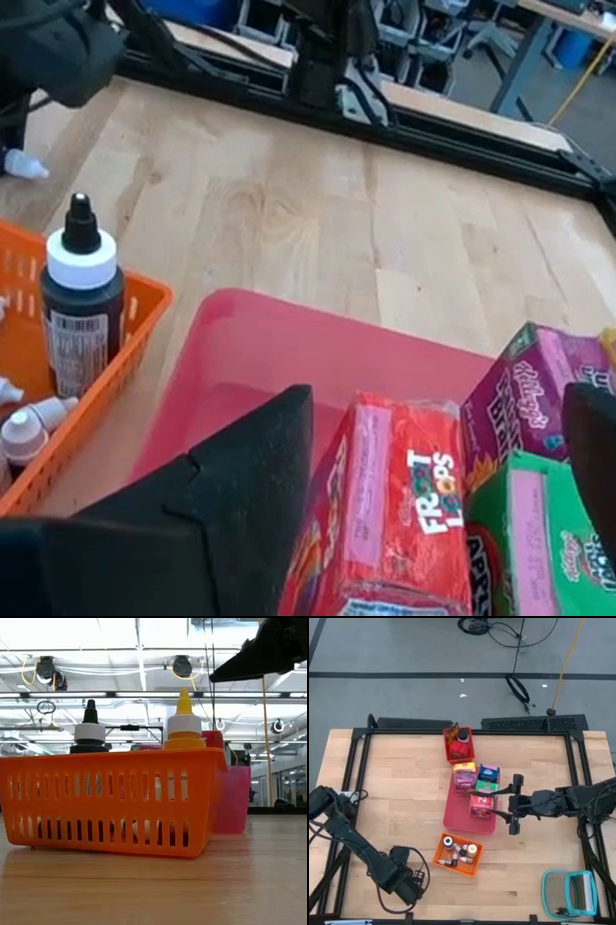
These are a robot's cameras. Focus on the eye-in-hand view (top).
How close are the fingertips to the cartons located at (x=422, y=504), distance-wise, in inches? 3.1 in
